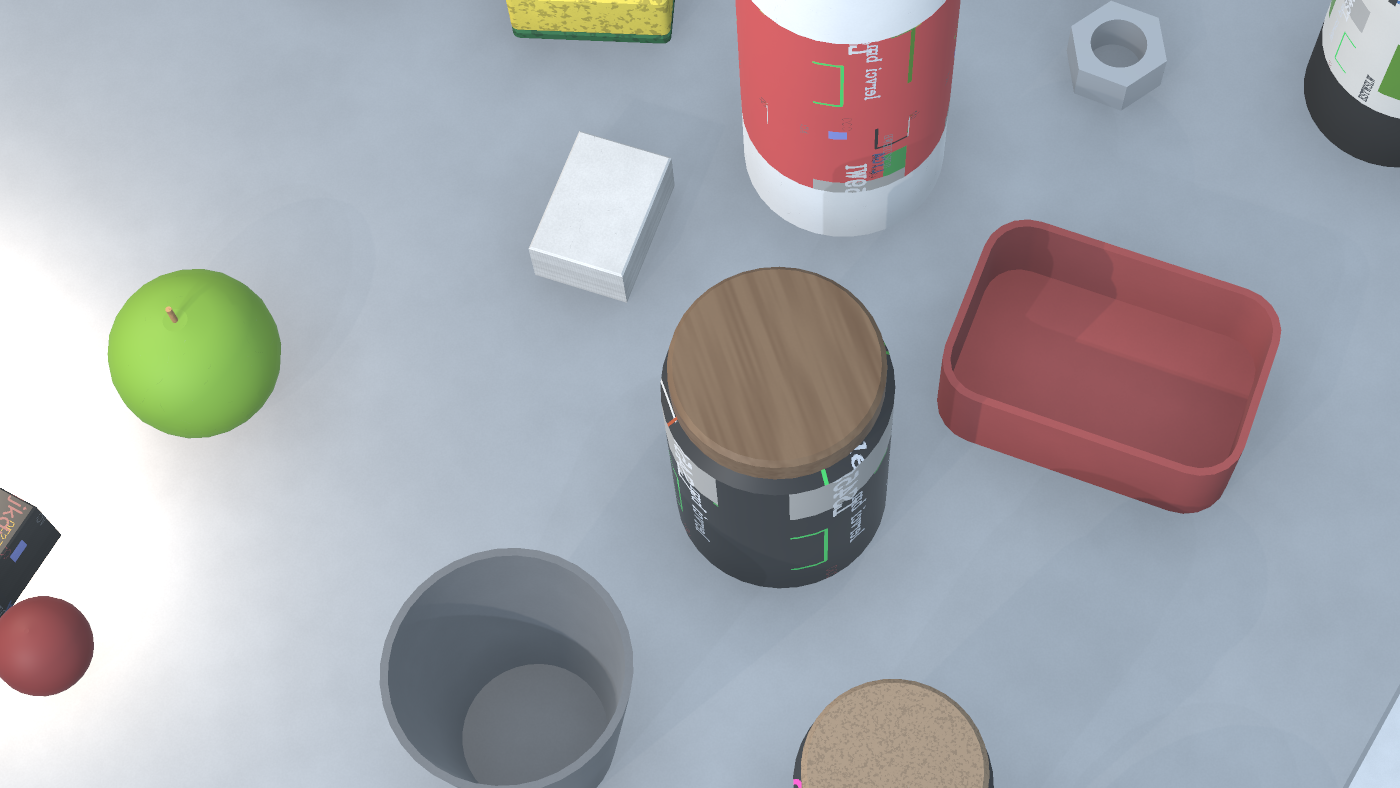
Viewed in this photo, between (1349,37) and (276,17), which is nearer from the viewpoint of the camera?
(1349,37)

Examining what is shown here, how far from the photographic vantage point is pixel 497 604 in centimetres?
85.9

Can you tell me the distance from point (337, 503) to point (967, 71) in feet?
1.11

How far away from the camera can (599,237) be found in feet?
3.14

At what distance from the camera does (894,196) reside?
95.7 centimetres

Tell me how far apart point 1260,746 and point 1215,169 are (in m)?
0.26

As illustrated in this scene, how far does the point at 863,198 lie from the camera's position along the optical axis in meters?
0.95

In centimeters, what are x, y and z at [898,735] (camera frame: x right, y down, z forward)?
(6.8, 11.7, 77.5)

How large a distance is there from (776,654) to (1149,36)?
320mm

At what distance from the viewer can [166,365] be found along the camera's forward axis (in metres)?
0.90

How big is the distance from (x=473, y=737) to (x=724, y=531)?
0.13 meters

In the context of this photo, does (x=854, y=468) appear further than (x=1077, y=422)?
No

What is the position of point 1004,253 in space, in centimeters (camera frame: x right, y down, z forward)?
(12.8, -5.9, 94.9)

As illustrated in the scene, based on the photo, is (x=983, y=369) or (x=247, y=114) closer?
(x=983, y=369)

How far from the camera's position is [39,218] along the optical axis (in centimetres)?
100.3

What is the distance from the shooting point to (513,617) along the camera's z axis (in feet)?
2.85

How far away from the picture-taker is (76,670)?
35.20 inches
